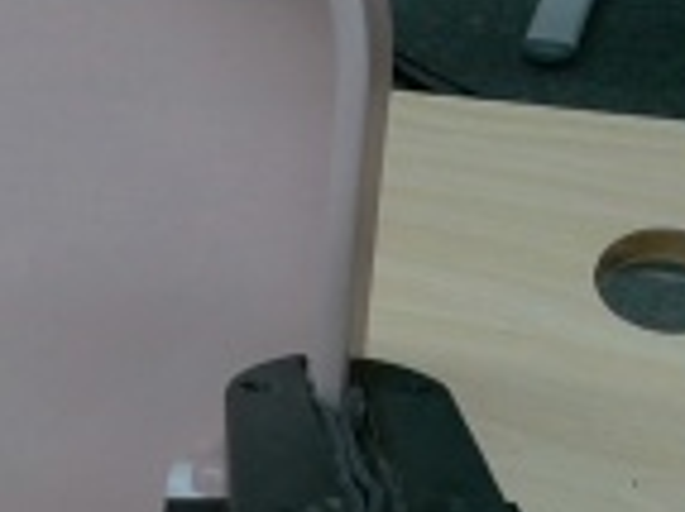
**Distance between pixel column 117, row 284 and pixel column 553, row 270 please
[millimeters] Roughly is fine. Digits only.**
252

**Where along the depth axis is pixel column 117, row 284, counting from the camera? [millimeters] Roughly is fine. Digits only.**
163

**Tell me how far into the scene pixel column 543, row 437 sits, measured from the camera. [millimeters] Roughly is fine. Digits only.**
342

